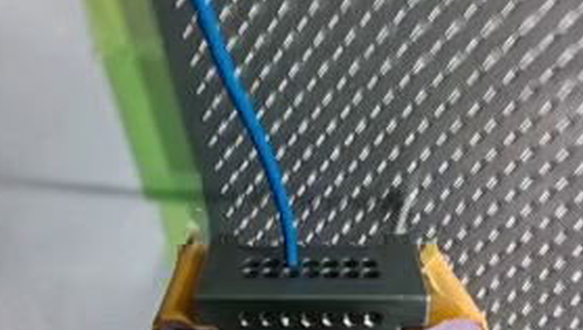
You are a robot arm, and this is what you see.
Operator: Check: the surface at column 552, row 61 nearer than 800 millimeters to camera?
Robot: Yes.
Operator: distance from camera to the surface at column 558, row 53 (mm)? Digits only.
Robot: 352
Operator: Tell me how much more distant the surface at column 370, row 1 is than the surface at column 418, row 274. Report lengths in mm. Digits only.
Robot: 257
Operator: what depth is the surface at column 546, row 24 at
Report lengths in mm. Digits only.
Robot: 347
Operator: camera to the surface at column 122, row 151 distance pls
Report lengths in mm. Digits only.
Robot: 479
Operator: Compute the norm of the vector from the surface at column 552, row 61 to the surface at column 370, row 1. Report lengths in mm. Digits only.
Robot: 108
Operator: In this photo, does the surface at column 427, row 222 lie less than 300 millimeters from the point the shot was taken from?
Robot: No.
